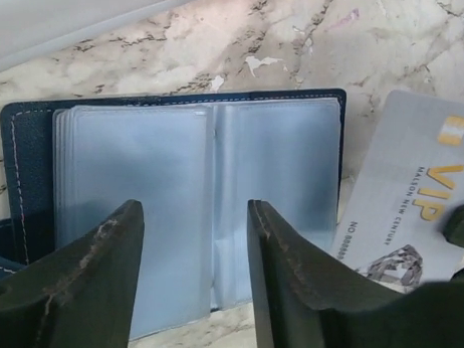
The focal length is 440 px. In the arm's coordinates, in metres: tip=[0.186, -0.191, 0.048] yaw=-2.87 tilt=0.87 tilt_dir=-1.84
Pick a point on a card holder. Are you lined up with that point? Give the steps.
Card holder: at (189, 200)
Where the gripper would land if lowered straight down: (160, 191)
Error right in the image ≈ 0.013 m
Error up in the image ≈ -0.006 m
Image right, in the arm's axes = (cos(yaw), sin(yaw)) = (cos(-2.87), sin(-2.87)) = (-0.963, -0.268)
Image up, in the arm's axes = (-sin(yaw), cos(yaw)) = (0.268, -0.963)
Move = error right × image right + error up × image up = 0.013 × (-0.963, -0.268) + (-0.006) × (0.268, -0.963) = (-0.014, 0.002) m
Target = tip + move = (0.186, -0.191) + (-0.014, 0.002) = (0.172, -0.189) m
Distance to move = √((-0.014)² + 0.002²) = 0.014 m
Lined up (within 0.02 m)? 0.014 < 0.02, so yes
